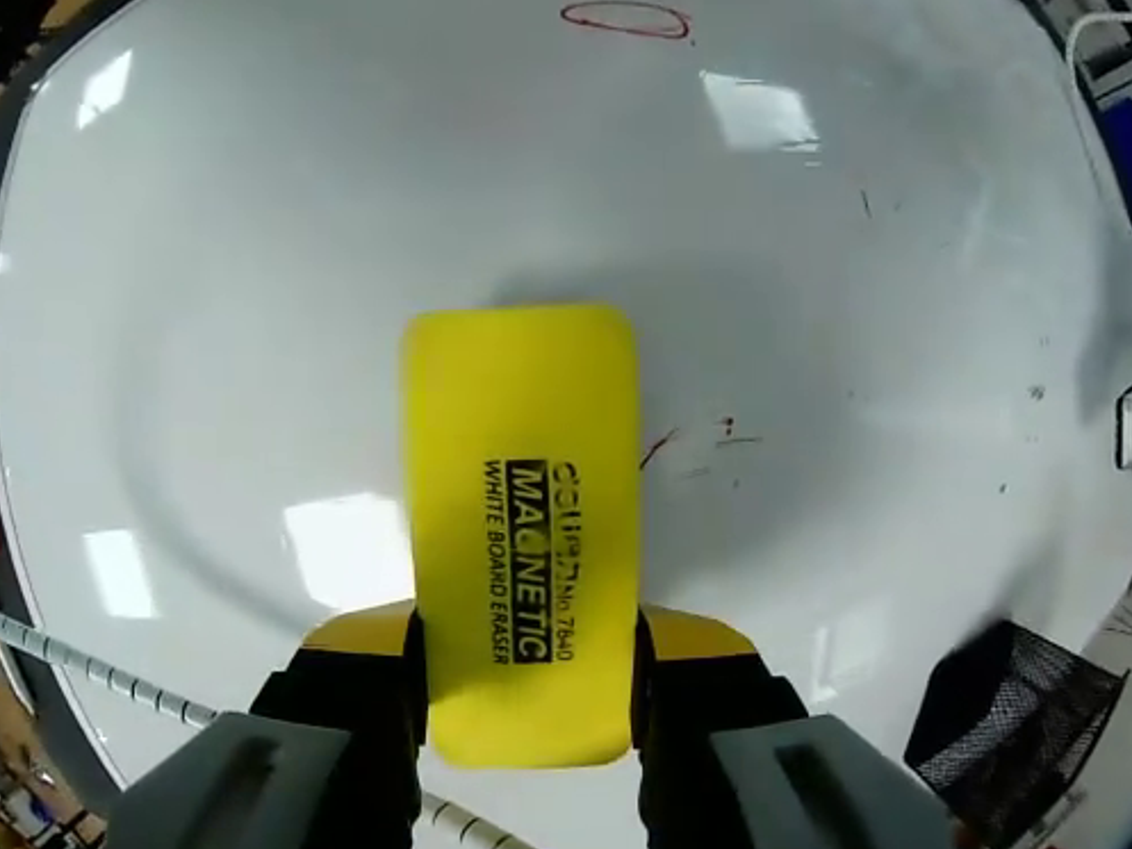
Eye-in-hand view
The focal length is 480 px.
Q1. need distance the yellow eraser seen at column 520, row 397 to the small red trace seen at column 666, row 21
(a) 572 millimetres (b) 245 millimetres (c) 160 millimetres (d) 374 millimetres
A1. (c)

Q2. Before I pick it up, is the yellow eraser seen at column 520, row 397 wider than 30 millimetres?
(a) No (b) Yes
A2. (b)

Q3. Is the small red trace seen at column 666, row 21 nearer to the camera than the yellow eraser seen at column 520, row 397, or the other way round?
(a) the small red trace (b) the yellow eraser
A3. (b)

